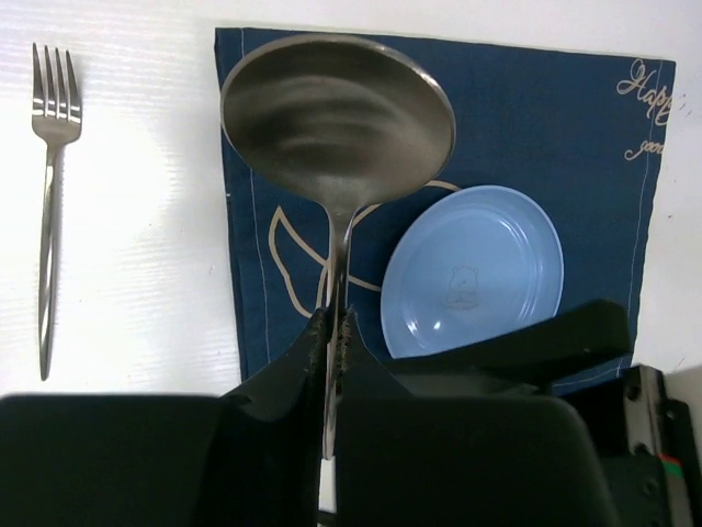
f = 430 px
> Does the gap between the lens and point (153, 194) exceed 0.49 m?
no
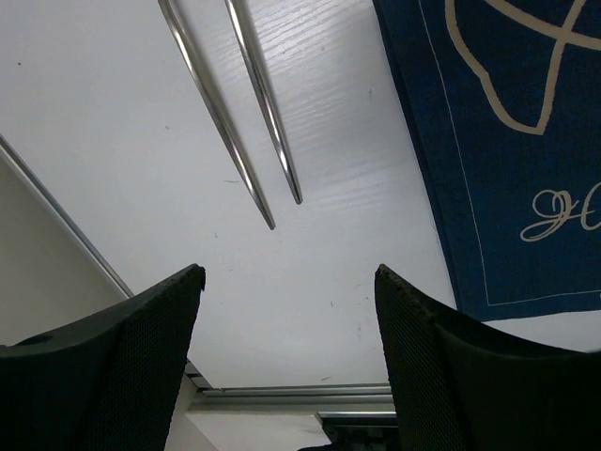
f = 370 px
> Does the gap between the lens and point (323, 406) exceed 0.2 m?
yes
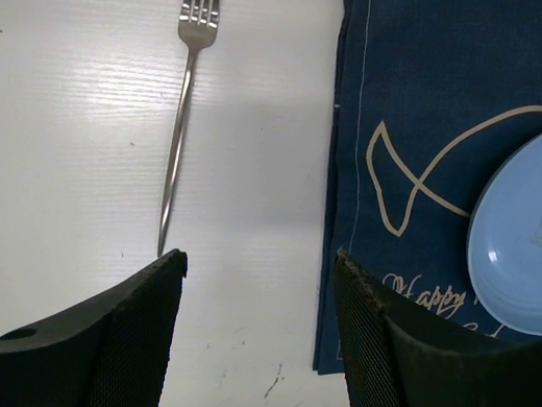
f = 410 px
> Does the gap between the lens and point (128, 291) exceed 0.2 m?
no
